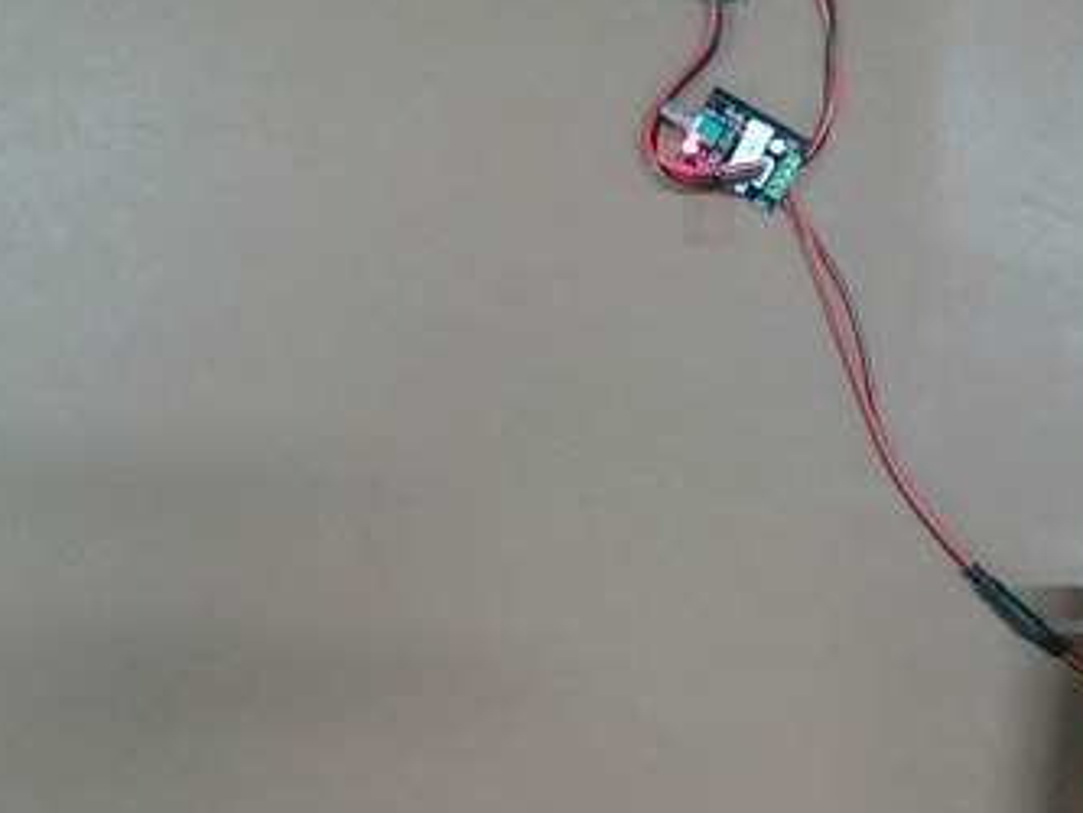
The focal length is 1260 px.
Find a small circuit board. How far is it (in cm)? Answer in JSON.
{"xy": [730, 138], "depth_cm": 54.4}
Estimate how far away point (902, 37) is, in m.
0.544
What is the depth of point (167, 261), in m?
0.569
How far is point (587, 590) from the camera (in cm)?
59.2
